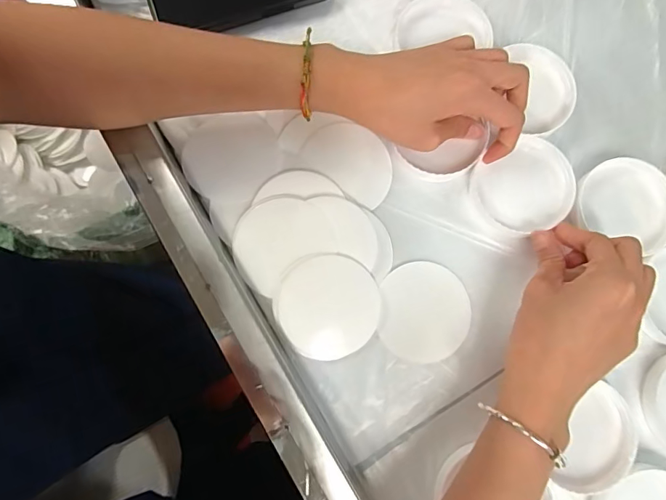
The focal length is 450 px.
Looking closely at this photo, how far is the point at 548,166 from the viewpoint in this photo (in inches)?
13.49

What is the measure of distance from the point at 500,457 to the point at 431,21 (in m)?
0.33

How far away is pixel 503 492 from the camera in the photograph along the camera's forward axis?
0.25 metres

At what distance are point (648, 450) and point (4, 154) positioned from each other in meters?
0.90

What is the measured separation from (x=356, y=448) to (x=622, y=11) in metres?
0.42

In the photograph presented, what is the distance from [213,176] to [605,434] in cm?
34.6

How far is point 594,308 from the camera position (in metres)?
0.26

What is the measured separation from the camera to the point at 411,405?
0.32m

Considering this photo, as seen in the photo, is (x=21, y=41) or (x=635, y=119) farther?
(x=635, y=119)

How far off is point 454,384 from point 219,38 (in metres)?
0.29

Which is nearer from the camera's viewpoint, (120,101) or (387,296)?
(120,101)

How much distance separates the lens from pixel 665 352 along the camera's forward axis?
0.33 m

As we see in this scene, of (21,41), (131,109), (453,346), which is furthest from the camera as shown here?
(453,346)

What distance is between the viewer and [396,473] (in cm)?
31.2

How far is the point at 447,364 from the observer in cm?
32.8

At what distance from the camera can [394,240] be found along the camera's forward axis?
0.35 m

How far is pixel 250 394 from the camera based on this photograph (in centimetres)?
28.9

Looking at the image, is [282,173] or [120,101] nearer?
[120,101]

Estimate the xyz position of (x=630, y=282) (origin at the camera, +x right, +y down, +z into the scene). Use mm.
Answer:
(180, 20, 260)

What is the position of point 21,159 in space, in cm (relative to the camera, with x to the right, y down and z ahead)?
(-48.8, -14.2, 74.0)

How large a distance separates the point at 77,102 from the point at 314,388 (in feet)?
0.78

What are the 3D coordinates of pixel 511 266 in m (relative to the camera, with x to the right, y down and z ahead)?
(0.138, 0.013, 0.337)

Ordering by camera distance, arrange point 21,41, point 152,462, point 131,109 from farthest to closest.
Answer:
1. point 152,462
2. point 131,109
3. point 21,41
